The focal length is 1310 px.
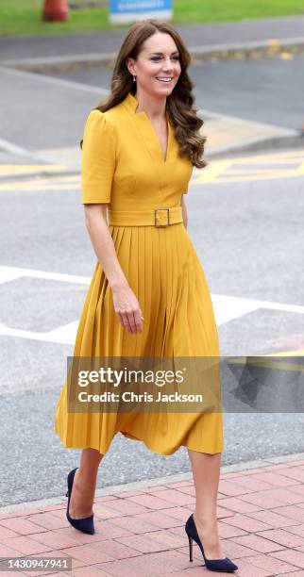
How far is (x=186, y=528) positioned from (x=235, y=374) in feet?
9.69

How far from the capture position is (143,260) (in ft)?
17.2

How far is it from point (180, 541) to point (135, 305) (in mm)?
1041

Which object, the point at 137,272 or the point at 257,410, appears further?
the point at 257,410

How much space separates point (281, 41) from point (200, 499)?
2254cm

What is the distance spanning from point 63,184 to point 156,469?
30.5 feet

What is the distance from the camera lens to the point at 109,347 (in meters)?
5.26

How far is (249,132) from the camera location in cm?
1903

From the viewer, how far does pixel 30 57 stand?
24.8 m

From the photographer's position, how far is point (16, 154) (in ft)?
57.7

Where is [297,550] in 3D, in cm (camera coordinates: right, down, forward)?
(59, 105, 527)

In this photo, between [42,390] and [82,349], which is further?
[42,390]

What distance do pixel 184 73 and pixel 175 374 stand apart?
48.1 inches

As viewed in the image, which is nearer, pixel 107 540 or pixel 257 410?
pixel 107 540

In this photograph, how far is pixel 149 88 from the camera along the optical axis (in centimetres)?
520

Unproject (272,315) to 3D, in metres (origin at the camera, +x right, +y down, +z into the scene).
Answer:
(0.87, 0.19, 9.48)

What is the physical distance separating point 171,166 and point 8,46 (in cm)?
2168

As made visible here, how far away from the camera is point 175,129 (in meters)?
5.30

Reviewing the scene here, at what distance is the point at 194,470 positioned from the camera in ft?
16.9

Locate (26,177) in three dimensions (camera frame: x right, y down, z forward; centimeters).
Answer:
(-152, -135, 1599)

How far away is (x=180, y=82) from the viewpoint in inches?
210
